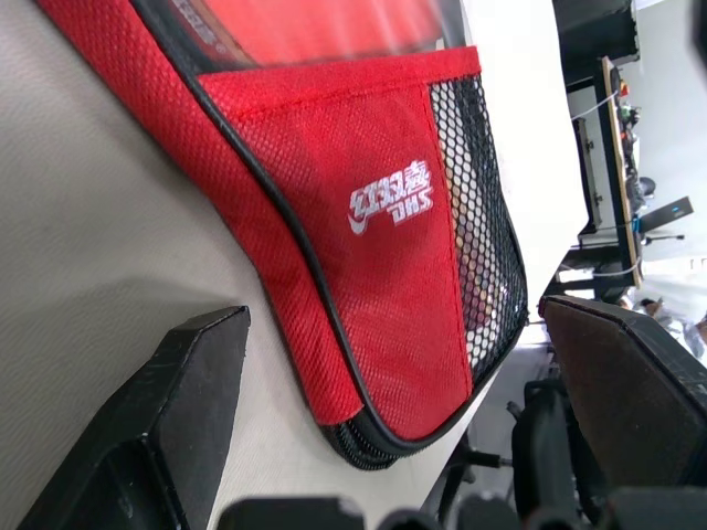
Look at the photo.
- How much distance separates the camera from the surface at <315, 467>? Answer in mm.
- About 129 millimeters.
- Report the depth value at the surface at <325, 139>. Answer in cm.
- About 10.7 centimeters.
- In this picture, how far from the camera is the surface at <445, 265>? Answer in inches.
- About 6.0 inches.
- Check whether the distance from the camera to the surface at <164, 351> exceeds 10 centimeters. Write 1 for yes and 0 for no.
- 0
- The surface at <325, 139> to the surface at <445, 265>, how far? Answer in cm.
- About 6.8 centimeters.
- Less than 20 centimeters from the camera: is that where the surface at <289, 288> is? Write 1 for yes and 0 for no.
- 1
